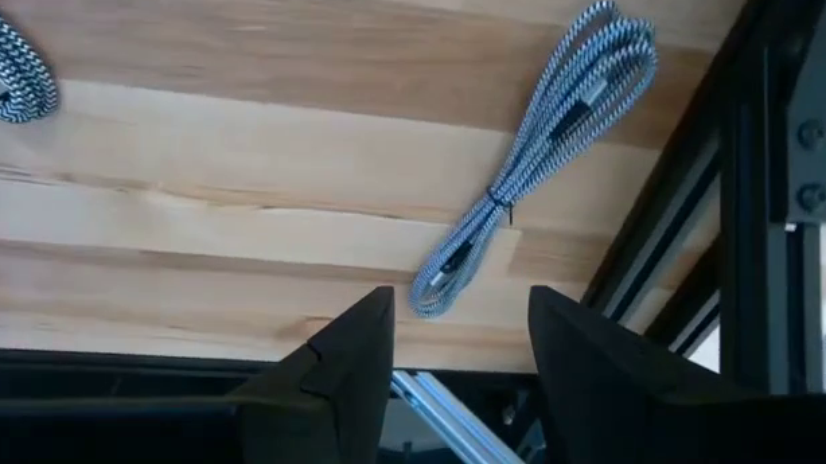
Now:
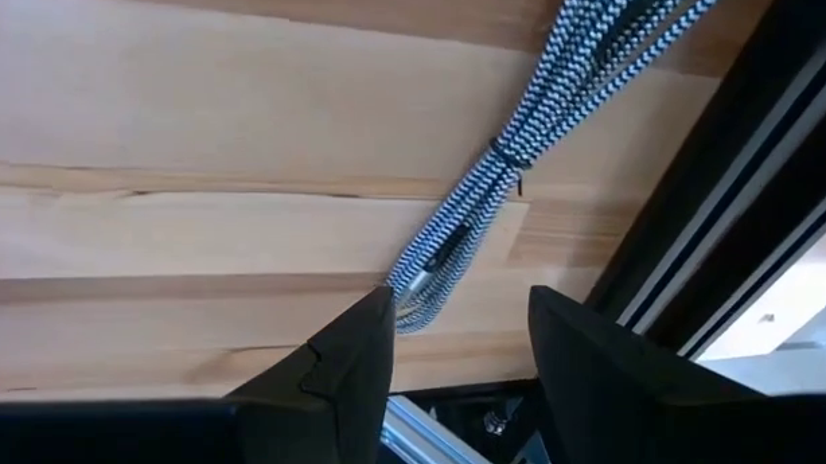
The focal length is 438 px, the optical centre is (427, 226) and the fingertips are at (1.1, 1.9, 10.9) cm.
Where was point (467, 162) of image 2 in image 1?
[474, 200]
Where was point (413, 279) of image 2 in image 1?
[433, 277]
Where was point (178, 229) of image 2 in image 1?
[285, 231]
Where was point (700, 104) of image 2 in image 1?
[648, 168]
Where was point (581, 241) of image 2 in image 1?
[565, 261]
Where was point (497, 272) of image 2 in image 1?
[500, 279]
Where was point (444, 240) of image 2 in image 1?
[454, 251]
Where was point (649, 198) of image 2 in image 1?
[617, 234]
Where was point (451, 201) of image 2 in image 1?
[460, 225]
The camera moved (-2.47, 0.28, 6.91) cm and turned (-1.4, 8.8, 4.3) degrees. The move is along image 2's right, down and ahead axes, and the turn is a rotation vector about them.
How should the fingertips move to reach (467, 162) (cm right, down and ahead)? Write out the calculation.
In image 1: (474, 200)
Lens distortion: small
With the camera's turn undone = (474, 200) rotated by (1.4, -8.8, -4.3) degrees = (404, 188)
Shift in x = 404 - 467 = -63 px
Pixels from centre = 404 - 427 = -23 px
Depth = (focal length * move right - pixels from centre * move ahead) / shift = (438 * (-2.47) - (-23) * 6.91) / (-63) = (-1081.86 - (-158.93)) / (-63) = -922.93 / (-63) = 14.6 cm
Right of the camera = (x - centre x) * depth / focal length = (467 - 427) * 14.6 / 438 = 1.3 cm
Down from the camera = (y - centre y) * depth / focal length = (162 - 226) * 14.6 / 438 = -2.1 cm
From the fingertips = (right, down, depth) - fingertips = (1.3, -2.1, 14.6) - (1.1, 1.9, 10.9) = (0.2, -4.0, 3.7) cm
Between the fingers? no
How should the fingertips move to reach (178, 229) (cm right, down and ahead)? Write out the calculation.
In image 1: (285, 231)
Lens distortion: small
With the camera's turn undone = (285, 231) rotated by (1.4, -8.8, -4.3) degrees = (207, 234)
Shift in x = 207 - 178 = 29 px
Pixels from centre = 207 - 427 = -220 px
Depth = (focal length * move right - pixels from centre * move ahead) / shift = (438 * (-2.47) - (-220) * 6.91) / 29 = (-1081.86 - (-1520.2)) / 29 = 438.34 / 29 = 15.1 cm
Right of the camera = (x - centre x) * depth / focal length = (178 - 427) * 15.1 / 438 = -8.6 cm
Down from the camera = (y - centre y) * depth / focal length = (229 - 226) * 15.1 / 438 = 0.1 cm
From the fingertips = (right, down, depth) - fingertips = (-8.6, 0.1, 15.1) - (1.1, 1.9, 10.9) = (-9.7, -1.8, 4.2) cm
Between the fingers? no
